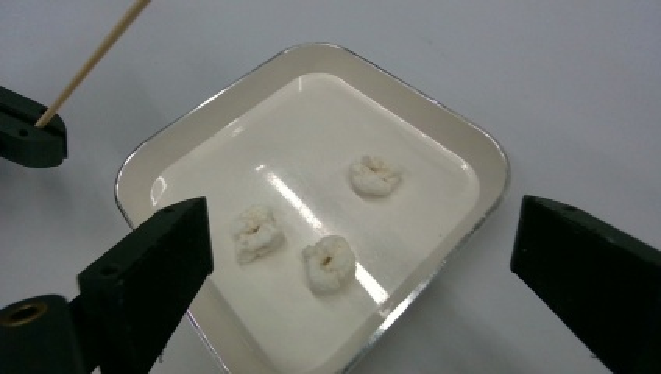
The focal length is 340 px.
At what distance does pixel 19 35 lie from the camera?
0.925 feet

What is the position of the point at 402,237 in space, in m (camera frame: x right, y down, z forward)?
(0.033, 0.022, 0.153)

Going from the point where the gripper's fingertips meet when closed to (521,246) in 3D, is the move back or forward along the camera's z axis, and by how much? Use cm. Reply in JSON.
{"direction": "back", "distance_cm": 2.0}

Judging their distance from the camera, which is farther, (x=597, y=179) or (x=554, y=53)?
(x=554, y=53)

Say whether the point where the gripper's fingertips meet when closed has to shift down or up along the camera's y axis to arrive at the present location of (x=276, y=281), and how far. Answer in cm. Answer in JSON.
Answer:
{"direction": "down", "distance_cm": 3.3}

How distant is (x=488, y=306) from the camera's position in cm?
13.7

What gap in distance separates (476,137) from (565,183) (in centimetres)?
4.9

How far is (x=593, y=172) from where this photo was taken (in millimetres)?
164

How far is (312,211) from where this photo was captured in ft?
0.540

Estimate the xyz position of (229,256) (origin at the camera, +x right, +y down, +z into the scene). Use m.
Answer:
(-0.046, 0.032, 0.157)

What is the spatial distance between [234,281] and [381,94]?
12.7cm

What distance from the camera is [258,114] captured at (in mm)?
204

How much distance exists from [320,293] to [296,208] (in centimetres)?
4.4

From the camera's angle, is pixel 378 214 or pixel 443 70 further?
pixel 443 70

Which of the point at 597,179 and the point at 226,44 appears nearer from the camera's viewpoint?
the point at 597,179

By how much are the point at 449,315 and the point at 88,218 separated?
0.185 m

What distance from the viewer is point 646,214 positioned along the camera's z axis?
15.0cm

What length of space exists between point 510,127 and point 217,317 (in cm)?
17.4

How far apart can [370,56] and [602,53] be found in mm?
141

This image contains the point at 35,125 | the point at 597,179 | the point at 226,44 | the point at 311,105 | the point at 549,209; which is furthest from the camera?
the point at 226,44

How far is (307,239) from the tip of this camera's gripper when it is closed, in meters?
0.051

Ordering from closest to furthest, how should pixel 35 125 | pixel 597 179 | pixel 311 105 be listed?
pixel 35 125 → pixel 597 179 → pixel 311 105

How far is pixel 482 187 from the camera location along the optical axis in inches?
6.26

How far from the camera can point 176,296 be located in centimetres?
7.3

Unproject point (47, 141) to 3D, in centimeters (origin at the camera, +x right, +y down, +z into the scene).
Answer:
(-11.4, -1.9, 13.6)

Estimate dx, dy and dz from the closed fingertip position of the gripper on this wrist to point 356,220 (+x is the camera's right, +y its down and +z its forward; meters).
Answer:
(0.004, 0.007, 0.047)

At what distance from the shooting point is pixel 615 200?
0.155 meters
